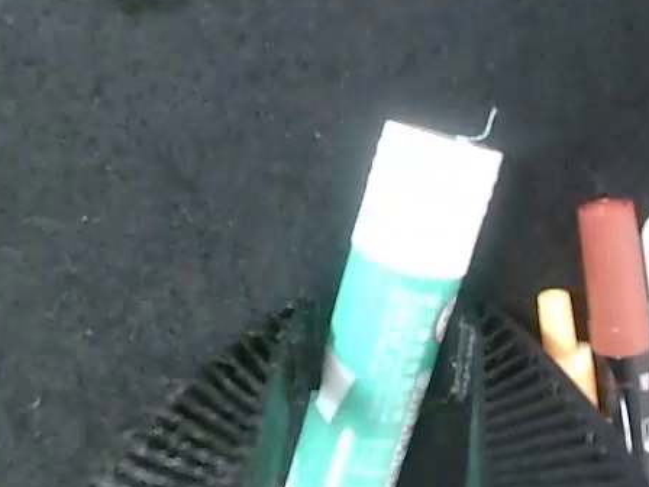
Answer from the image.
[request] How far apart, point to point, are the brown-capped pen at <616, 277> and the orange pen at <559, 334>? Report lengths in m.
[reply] 0.015 meters.
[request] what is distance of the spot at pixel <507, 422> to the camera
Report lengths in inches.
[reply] 3.6 inches.
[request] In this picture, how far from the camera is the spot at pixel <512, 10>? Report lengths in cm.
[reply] 11.9 centimeters.
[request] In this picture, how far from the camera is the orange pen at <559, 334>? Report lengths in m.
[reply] 0.116 meters.
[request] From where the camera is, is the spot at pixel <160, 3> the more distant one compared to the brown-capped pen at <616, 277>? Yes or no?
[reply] Yes.
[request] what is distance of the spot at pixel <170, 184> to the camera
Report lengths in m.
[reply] 0.141 meters.
